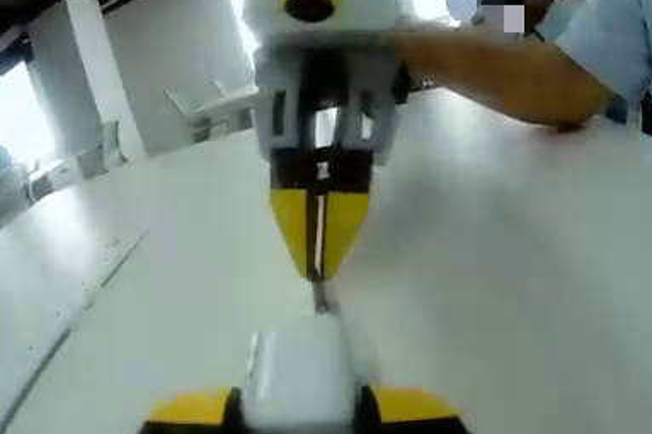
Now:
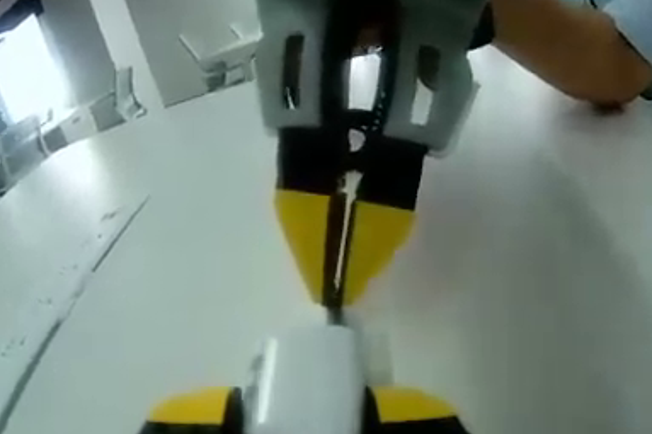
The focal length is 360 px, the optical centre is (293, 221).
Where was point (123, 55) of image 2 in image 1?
[110, 109]
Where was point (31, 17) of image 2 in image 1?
[21, 64]
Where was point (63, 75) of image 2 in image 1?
[51, 124]
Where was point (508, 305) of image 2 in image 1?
[482, 285]
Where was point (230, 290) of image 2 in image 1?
[235, 295]
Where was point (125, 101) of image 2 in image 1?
[111, 154]
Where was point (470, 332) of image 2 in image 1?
[451, 308]
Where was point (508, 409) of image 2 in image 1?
[492, 361]
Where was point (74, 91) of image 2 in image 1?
[61, 140]
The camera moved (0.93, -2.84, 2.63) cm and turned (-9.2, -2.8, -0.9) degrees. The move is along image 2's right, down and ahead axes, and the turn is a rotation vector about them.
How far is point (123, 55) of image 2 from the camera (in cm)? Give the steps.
In image 1: (110, 109)
Lens distortion: too large to triangulate
Depth ~ 360.8 cm
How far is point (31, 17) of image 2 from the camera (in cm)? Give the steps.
In image 1: (21, 64)
Lens distortion: too large to triangulate
Depth ~ 346.5 cm
